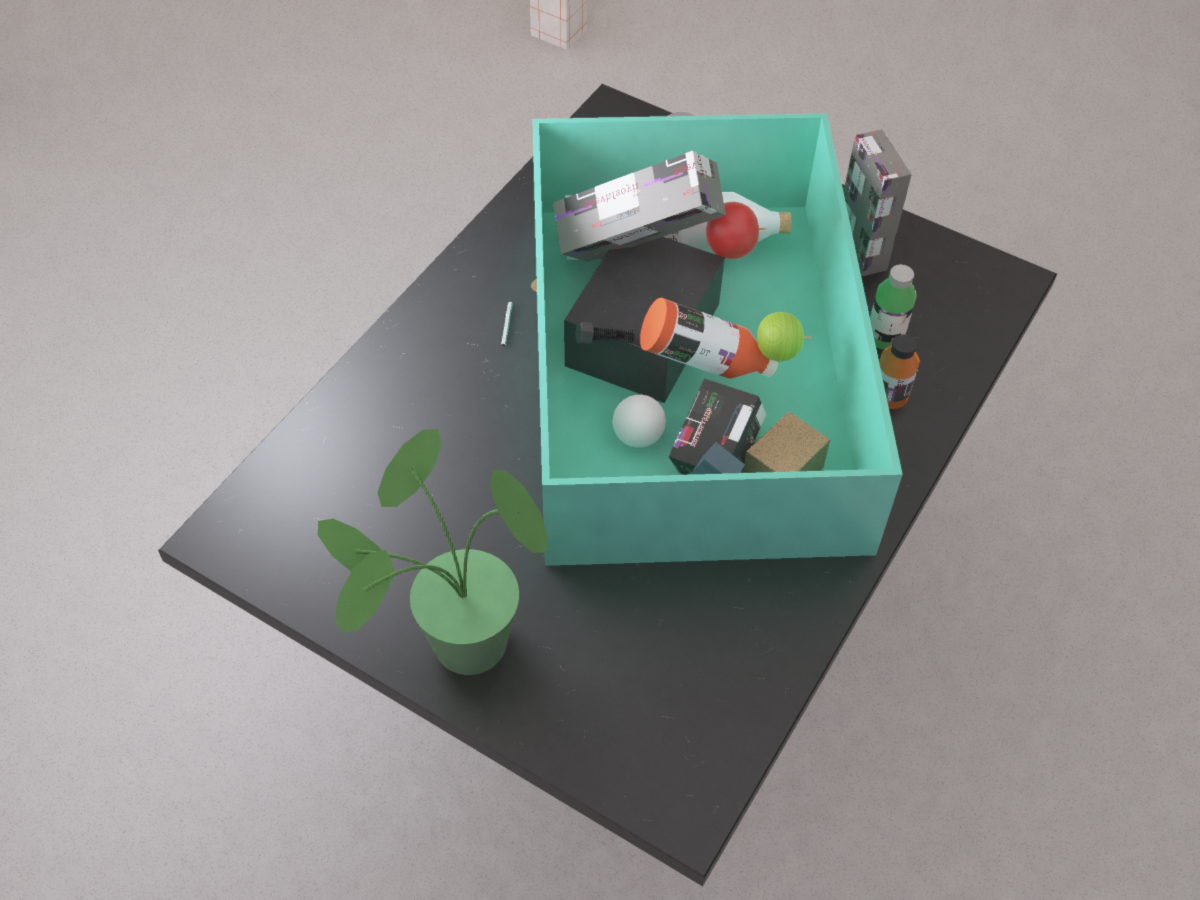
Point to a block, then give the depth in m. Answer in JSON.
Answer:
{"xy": [718, 462], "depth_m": 1.651}

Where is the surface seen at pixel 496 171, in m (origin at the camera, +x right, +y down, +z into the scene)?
(-0.223, -0.599, 3.036)

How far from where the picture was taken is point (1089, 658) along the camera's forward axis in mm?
2366

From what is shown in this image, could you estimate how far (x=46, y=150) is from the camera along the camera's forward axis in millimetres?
3054

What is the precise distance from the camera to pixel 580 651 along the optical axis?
63.92 inches

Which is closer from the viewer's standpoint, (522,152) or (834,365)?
(834,365)

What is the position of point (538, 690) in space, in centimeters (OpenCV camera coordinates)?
(-6.9, 27.2, 159.4)

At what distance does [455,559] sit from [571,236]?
541 millimetres

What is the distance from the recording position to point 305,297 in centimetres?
281.5

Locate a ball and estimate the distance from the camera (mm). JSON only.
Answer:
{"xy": [639, 421], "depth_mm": 1741}

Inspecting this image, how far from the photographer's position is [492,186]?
9.870 ft

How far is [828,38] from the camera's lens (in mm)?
3316

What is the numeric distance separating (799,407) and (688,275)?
0.736ft

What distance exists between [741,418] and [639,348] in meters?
0.163

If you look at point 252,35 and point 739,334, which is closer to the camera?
point 739,334

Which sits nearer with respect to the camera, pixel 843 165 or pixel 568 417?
pixel 568 417

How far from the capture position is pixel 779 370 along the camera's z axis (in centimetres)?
186.9

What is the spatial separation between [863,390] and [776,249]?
36.4cm

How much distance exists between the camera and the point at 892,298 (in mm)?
1825
